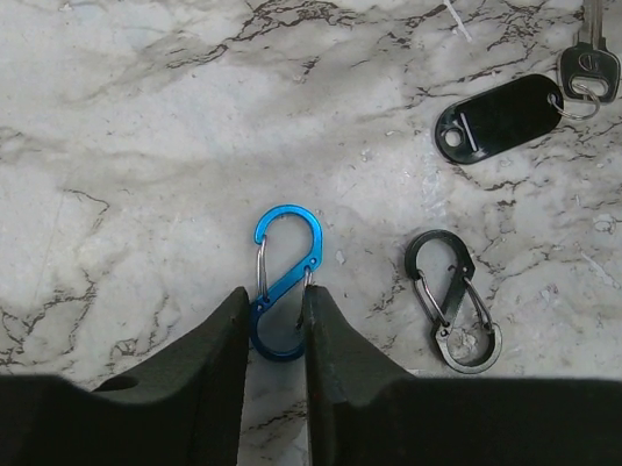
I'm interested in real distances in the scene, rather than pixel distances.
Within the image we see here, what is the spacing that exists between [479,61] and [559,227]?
6.7 centimetres

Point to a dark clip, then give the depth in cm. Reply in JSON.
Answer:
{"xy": [455, 301], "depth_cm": 15.7}

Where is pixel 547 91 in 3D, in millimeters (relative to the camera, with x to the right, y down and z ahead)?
(84, -50, 164)

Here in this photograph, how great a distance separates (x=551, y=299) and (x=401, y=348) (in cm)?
5.8

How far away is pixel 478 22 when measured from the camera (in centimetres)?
16.7

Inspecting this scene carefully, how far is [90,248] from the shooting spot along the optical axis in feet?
0.481

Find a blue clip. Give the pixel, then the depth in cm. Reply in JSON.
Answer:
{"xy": [293, 281], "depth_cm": 15.3}

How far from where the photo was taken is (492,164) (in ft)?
0.540

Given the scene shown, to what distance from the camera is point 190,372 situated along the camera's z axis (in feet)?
0.256

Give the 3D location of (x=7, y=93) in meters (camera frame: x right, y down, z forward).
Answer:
(-0.099, -0.046, 0.146)

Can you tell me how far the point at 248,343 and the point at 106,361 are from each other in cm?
4.6

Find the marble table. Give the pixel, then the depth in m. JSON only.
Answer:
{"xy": [98, 130], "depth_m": 0.149}

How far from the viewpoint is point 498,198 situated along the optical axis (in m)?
0.164

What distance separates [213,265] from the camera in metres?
0.151

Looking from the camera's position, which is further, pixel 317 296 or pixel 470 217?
pixel 470 217

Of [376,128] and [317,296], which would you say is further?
[376,128]

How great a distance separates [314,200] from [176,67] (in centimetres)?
6.5

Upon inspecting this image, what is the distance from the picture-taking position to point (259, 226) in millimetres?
152

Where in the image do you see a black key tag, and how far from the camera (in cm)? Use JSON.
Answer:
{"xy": [501, 119], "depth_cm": 16.2}

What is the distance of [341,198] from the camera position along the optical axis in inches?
6.20
